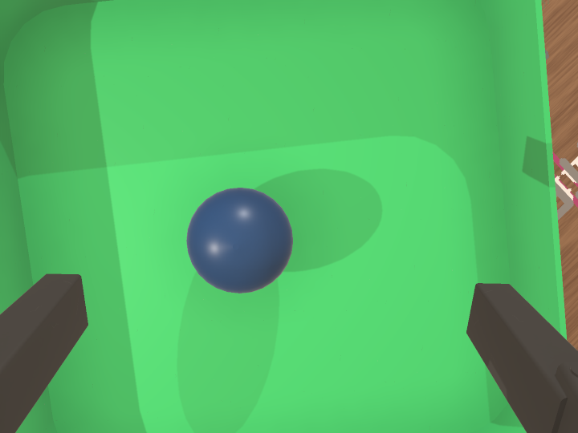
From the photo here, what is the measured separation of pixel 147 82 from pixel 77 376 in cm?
18.1

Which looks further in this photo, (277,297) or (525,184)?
(277,297)

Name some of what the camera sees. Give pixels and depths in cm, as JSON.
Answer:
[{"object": "ball", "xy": [239, 240], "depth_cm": 23.0}, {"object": "bin", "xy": [357, 172], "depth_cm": 28.5}]

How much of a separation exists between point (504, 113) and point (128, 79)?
21.9 centimetres

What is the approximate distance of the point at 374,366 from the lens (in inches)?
11.53

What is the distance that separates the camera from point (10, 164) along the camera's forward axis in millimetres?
275

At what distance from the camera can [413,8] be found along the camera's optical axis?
280 millimetres

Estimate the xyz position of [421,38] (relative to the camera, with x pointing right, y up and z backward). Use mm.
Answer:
(78, 105, -281)

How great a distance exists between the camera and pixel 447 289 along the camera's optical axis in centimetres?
29.1

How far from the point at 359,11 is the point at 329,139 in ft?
0.250

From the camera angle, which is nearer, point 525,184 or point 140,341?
point 525,184

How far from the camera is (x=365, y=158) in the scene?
0.285 meters

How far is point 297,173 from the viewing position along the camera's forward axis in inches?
11.20

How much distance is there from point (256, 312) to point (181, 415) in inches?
3.10

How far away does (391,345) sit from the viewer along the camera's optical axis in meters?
0.292

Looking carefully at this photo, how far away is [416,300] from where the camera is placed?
0.291 m

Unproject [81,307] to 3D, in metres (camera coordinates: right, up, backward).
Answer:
(-0.054, -0.024, -0.124)
